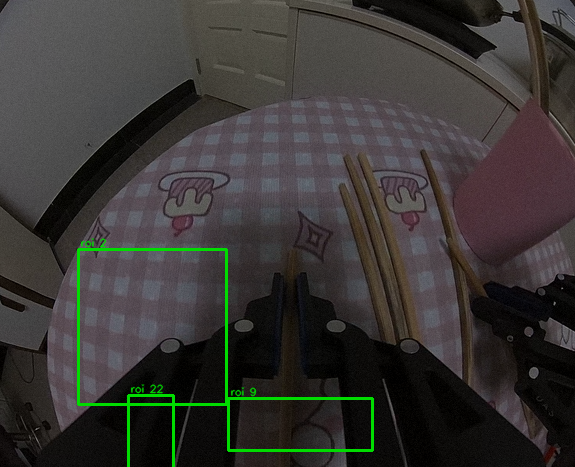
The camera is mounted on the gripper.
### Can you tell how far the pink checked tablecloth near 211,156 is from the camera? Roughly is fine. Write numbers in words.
Seventeen centimetres

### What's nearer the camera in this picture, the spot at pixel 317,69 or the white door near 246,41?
The spot at pixel 317,69

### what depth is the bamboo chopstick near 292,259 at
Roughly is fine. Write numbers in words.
Thirteen centimetres

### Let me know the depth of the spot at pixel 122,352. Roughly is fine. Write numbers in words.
Ten centimetres

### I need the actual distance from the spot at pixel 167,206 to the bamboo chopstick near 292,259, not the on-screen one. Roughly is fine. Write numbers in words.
Nine centimetres

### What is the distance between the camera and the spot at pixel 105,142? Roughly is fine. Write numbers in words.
Ninety-eight centimetres

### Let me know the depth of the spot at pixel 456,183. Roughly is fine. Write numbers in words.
Seventeen centimetres

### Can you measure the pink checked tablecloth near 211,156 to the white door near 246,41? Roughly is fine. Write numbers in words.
One hundred eleven centimetres

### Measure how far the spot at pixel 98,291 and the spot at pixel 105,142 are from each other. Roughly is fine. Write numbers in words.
One hundred thirty-six centimetres

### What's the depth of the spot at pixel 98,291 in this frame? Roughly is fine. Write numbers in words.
Twelve centimetres

